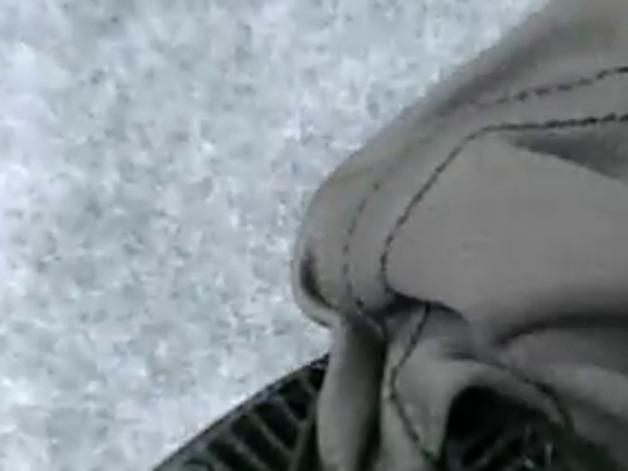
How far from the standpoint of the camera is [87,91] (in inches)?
4.33

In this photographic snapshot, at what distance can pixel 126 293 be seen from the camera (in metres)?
0.114

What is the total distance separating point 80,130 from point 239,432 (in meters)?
0.036

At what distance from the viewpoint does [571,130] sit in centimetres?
10.2

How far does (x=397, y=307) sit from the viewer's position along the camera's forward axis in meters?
0.108

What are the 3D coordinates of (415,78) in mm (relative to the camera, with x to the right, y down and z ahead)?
(11, -17, 107)

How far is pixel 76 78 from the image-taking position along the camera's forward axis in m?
0.110

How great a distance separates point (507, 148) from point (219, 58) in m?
0.032

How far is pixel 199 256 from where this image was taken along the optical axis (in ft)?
0.369

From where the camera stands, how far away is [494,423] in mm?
103

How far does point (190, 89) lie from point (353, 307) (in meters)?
0.029

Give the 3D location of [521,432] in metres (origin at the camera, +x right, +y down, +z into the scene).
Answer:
(0.021, 0.020, 0.101)

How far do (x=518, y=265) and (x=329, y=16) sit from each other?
0.033 meters

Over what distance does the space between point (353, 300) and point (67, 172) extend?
3.4 centimetres

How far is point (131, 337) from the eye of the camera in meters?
0.115

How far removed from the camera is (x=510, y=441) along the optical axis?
10.0 cm

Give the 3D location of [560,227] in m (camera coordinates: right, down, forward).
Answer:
(0.025, -0.001, 0.101)

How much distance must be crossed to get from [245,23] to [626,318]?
0.051 m

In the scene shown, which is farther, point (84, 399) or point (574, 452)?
point (84, 399)
